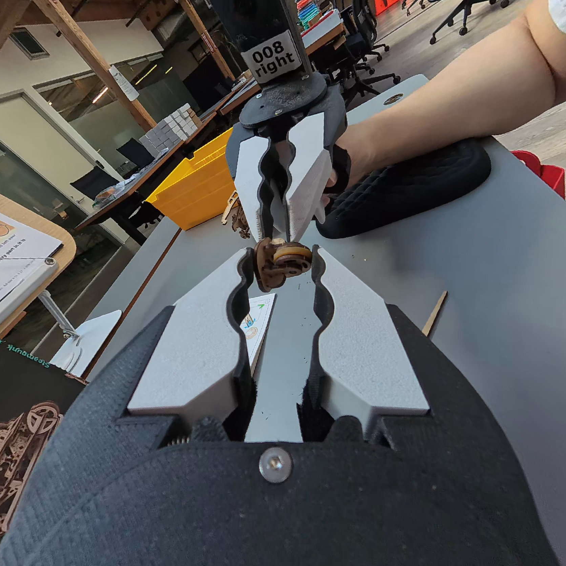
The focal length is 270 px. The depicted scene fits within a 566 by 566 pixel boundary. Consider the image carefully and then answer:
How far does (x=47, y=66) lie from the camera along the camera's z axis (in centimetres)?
437.8

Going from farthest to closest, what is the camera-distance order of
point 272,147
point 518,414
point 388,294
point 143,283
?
point 143,283 → point 388,294 → point 272,147 → point 518,414

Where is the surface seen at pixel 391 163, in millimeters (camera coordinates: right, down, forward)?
(122, -135, 300)

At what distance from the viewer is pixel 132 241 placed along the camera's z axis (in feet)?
15.34

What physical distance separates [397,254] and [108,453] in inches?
9.84

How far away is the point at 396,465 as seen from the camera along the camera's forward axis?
0.167 ft

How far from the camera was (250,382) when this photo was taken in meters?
0.24

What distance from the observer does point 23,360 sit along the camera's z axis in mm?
267

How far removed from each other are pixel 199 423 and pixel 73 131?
6127 mm

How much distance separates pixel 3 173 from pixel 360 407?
17.868 feet

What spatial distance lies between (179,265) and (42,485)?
0.50m

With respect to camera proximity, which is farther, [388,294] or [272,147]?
[388,294]

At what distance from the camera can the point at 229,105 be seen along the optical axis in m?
1.53

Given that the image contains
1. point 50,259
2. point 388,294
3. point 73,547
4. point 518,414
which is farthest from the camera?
point 50,259

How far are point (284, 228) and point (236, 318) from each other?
13.2cm

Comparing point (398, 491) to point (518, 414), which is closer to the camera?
point (398, 491)

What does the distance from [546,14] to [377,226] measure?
0.753 feet

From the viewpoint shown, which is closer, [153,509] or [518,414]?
[153,509]

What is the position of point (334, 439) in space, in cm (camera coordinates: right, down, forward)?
(1.1, 3.2, 5.8)

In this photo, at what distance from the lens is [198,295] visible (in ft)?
0.33

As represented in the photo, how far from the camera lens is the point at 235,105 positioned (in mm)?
1513

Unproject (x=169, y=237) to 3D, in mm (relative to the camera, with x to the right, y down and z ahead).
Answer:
(-279, -116, 673)

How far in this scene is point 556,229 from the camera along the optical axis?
19.0 cm
